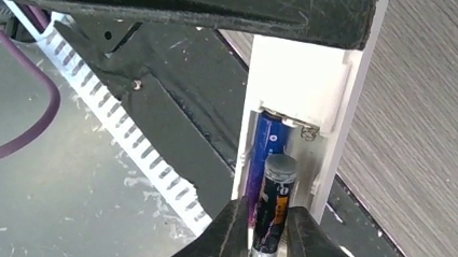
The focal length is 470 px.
**Question:** How far would the fingers have to move in a straight line to touch the blue-purple battery at (271, 136)?
**Answer:** ~1.1 in.

